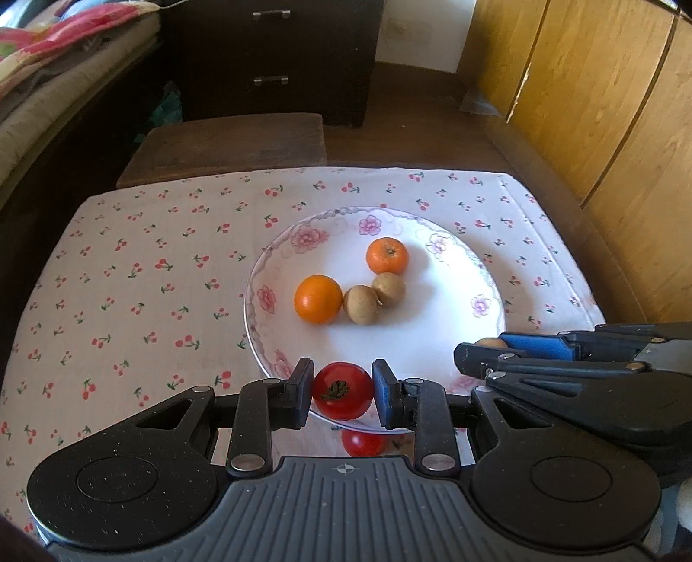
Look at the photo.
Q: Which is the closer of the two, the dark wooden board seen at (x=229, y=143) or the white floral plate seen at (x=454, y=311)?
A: Looks like the white floral plate.
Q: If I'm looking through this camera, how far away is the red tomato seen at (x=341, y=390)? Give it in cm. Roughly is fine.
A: Approximately 14 centimeters.
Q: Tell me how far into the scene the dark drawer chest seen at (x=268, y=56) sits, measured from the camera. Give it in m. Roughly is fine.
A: It's roughly 0.67 meters from the lens.
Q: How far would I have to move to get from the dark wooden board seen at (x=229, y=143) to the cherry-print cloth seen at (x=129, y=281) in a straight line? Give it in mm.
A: Roughly 237 millimeters.
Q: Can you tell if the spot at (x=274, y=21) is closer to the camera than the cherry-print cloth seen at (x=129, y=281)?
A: Nope.
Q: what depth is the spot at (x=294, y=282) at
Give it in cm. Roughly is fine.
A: The camera is 25 centimeters from the spot at (x=294, y=282).
